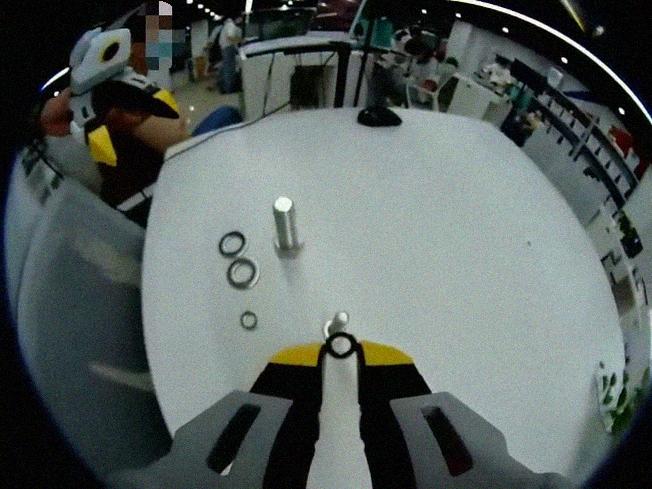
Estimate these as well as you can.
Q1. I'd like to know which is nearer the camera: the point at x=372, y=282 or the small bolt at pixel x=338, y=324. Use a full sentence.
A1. Of the point at x=372, y=282 and the small bolt at pixel x=338, y=324, the one in front from the camera's view is the small bolt at pixel x=338, y=324.

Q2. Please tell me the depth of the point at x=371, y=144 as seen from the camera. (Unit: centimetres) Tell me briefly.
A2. The point at x=371, y=144 sits 36.4cm from the camera.

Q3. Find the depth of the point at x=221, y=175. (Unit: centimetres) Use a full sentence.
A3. From the look of it, the point at x=221, y=175 is 29.0cm from the camera.

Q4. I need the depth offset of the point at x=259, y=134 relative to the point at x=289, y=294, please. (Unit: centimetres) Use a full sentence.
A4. The camera's distance to the point at x=259, y=134 is greater than its distance to the point at x=289, y=294 by 15.4cm.

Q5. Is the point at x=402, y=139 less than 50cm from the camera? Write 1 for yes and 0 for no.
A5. 1

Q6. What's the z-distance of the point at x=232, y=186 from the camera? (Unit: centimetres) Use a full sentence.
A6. The image puts the point at x=232, y=186 at a depth of 27.8cm.

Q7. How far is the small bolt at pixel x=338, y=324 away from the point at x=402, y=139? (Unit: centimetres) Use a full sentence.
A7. The actual distance between the small bolt at pixel x=338, y=324 and the point at x=402, y=139 is close to 40.2cm.

